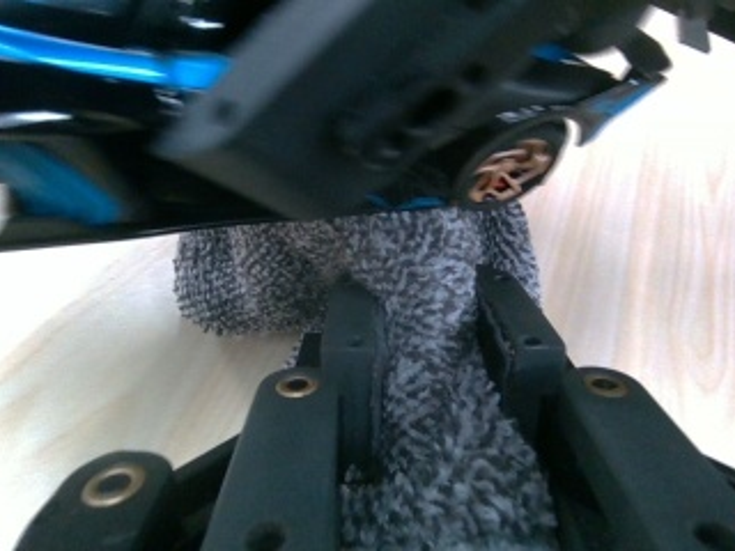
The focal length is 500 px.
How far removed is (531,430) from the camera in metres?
0.07

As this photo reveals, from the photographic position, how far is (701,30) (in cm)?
34.2

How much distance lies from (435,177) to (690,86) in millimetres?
297

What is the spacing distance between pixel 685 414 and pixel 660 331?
0.03 meters

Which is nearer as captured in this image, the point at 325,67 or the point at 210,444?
the point at 325,67

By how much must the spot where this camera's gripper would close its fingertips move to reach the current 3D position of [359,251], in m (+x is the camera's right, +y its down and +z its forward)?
(-0.013, -0.011, -0.032)

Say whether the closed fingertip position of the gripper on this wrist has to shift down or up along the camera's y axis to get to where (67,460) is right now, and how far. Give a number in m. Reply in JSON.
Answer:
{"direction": "down", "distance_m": 0.039}

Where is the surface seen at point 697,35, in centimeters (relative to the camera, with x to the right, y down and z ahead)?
(22.7, -16.5, 33.6)

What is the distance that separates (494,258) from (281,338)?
0.08 meters

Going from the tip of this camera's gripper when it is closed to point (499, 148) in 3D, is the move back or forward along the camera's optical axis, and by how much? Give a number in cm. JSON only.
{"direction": "back", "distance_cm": 3.0}

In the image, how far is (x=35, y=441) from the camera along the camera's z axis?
0.13 metres

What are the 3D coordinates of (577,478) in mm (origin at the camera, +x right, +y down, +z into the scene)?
(26, 25, 61)

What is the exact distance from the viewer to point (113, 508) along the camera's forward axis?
0.172ft

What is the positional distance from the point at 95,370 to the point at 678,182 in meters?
0.26

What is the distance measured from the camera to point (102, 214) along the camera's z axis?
6.0 cm

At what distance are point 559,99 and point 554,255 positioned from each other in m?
0.13

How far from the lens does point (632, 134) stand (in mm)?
256

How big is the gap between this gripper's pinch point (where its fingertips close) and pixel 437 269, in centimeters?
3.4

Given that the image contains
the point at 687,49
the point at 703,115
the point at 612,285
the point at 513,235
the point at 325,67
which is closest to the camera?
the point at 325,67

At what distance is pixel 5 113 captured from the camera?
4.7 centimetres

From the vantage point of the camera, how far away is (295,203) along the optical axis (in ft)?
0.20

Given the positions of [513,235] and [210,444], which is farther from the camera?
[210,444]

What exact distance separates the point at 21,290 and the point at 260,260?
3.59 inches

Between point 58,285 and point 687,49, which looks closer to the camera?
point 58,285

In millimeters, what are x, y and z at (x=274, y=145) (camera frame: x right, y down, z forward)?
(-10, -13, 52)

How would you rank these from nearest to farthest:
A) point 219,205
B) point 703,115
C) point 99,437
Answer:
point 219,205 < point 99,437 < point 703,115

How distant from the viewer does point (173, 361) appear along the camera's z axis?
0.472ft
